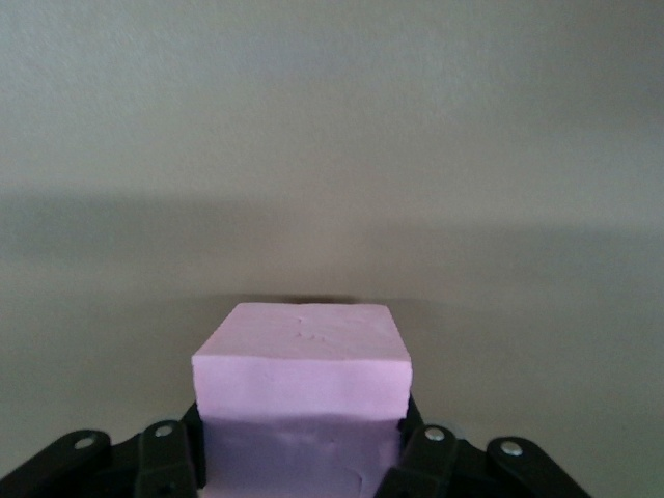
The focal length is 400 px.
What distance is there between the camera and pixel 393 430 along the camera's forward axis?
117mm

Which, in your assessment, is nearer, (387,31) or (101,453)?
(101,453)

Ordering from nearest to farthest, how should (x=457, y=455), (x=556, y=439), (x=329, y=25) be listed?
(x=457, y=455)
(x=329, y=25)
(x=556, y=439)

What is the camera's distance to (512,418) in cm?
21.2

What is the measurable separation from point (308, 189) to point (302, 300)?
5.3 cm

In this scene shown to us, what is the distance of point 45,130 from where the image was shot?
171 millimetres

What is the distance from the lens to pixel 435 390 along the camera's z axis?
0.207 metres

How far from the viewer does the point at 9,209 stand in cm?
17.9

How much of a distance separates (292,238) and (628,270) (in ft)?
0.530

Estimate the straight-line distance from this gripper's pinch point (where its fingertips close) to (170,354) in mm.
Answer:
80

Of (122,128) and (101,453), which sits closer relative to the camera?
(101,453)

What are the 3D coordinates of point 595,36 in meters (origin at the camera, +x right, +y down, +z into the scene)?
(0.107, -0.090, 0.165)

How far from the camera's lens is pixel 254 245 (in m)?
0.186

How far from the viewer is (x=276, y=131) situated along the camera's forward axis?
0.173 meters

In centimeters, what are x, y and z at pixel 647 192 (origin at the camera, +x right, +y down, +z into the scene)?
(14.3, -2.8, 18.2)

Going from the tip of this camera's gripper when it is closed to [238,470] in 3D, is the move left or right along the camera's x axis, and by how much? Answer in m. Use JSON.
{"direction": "left", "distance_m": 0.018}

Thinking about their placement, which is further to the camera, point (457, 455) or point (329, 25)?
point (329, 25)

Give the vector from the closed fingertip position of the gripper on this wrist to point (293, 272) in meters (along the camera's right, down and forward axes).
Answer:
(-0.009, -0.053, 0.025)

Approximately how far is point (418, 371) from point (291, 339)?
101 millimetres

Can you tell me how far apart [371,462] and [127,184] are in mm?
151

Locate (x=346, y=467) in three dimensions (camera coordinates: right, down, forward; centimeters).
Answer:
(0.3, 6.3, 11.7)

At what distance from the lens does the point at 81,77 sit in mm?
166

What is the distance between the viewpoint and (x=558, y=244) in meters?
0.187

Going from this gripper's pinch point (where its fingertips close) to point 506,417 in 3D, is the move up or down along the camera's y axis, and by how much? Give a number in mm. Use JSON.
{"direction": "down", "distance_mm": 25}

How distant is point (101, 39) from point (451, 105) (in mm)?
147

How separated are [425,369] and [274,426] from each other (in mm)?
109

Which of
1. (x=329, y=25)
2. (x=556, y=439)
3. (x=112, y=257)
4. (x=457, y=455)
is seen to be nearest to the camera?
(x=457, y=455)
